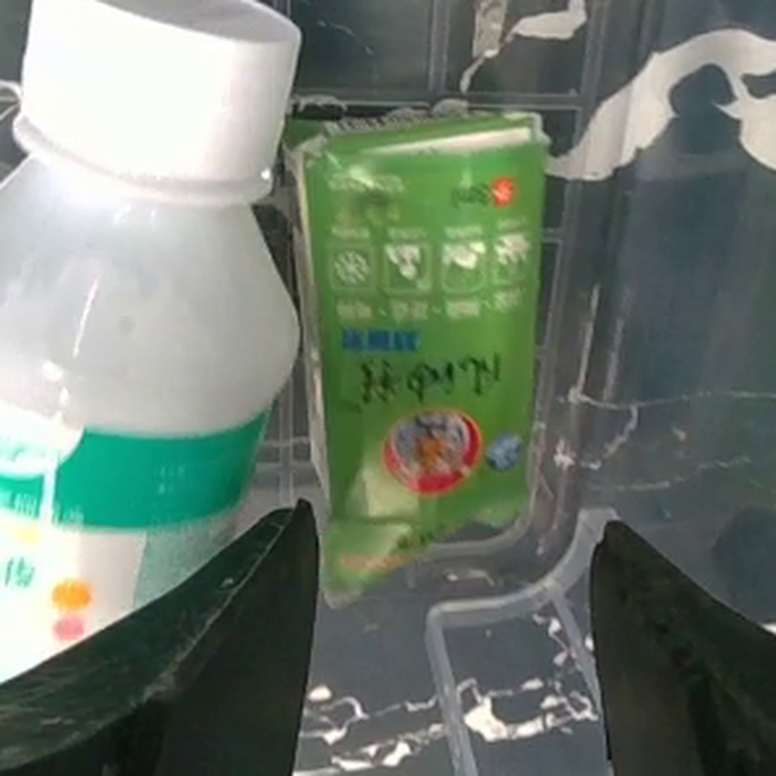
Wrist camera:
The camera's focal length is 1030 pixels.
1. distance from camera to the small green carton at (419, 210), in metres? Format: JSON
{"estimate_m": 0.136}
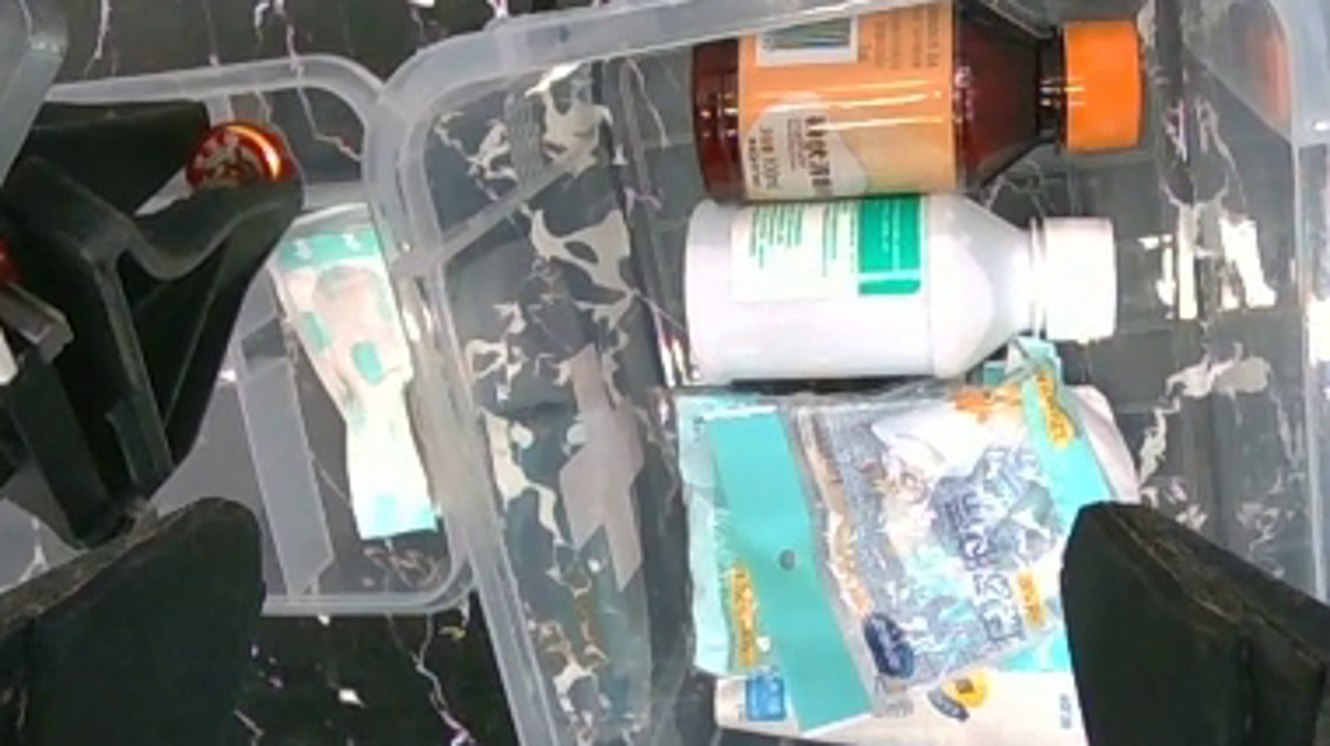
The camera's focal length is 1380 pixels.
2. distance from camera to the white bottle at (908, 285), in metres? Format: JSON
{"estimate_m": 0.315}
